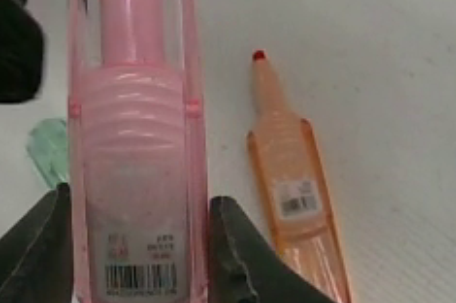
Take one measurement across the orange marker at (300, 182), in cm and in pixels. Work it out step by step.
True size ≈ 2.5 cm
Endpoints: (260, 193), (323, 176)
Apparent size = √((323 − 260)² + (193 − 176)²) = 65 px
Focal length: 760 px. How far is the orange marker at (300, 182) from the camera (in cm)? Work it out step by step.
Distance from the camera = focal length × true size / apparent size = 760 × 2.5 / 65 = 29.2 cm
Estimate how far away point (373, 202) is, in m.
0.29
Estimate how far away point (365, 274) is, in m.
0.28
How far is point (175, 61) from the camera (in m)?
0.14
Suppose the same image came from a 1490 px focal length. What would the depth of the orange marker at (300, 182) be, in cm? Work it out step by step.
Distance from the camera = focal length × true size / apparent size = 1490 × 2.5 / 65 = 57.3 cm
